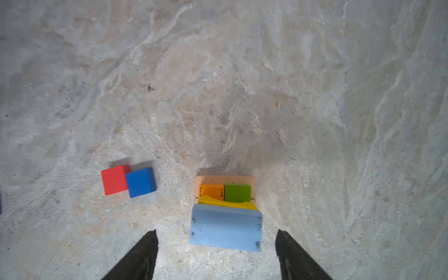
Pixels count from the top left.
To slide the small dark-blue wooden cube at [140, 180] away from the centre of the photo, which side of it should you push on, right or left?
right
Knock the small dark-blue wooden cube at [140, 180] into the green brick at [237, 191]: which way does the green brick at [237, 191] go on camera, right or left?
right
